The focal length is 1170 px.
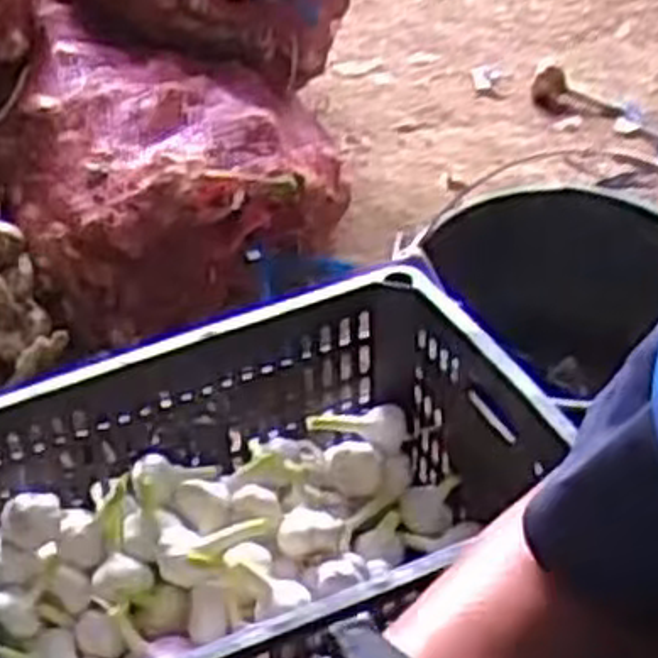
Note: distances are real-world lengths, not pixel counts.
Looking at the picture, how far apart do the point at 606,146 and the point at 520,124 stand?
0.12 metres

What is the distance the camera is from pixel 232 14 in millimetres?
1370

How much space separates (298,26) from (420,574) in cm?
85.4

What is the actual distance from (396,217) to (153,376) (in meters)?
0.59

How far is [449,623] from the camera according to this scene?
398 mm

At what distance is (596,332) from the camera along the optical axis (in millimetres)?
1124

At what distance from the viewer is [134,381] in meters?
0.92

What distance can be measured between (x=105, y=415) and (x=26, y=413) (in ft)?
0.22

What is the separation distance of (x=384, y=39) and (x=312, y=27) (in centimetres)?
39.3

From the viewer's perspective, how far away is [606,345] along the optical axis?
112.7 centimetres

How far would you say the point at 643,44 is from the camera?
1813 mm

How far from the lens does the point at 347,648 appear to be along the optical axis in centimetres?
36.5

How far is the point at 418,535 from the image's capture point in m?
0.99

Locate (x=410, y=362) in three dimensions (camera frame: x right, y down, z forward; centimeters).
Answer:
(6.8, 3.1, 100.9)

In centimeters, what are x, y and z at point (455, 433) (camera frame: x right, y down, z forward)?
(10.4, 8.8, 97.4)

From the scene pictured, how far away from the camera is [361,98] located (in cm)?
166.9

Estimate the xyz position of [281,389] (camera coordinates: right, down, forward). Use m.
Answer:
(-0.041, 0.053, 1.000)
